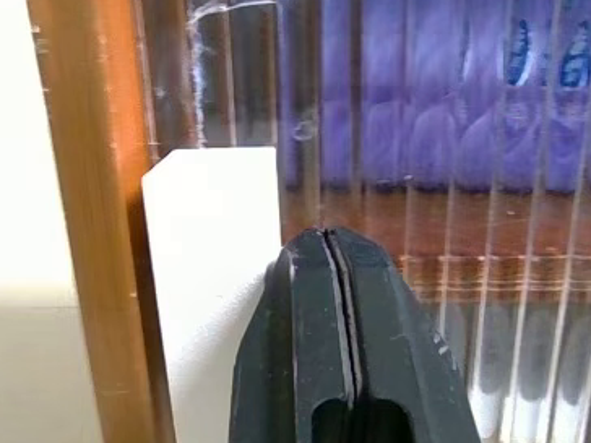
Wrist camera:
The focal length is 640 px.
The point at (380, 435) lies at a distance from the white handle at pixel (203, 291) of about 3.8 cm.
The point at (346, 374) lies at a distance from the point at (354, 328) of about 0.7 cm.
The point at (137, 159) lies at a distance from the point at (137, 288) of about 2.1 cm.
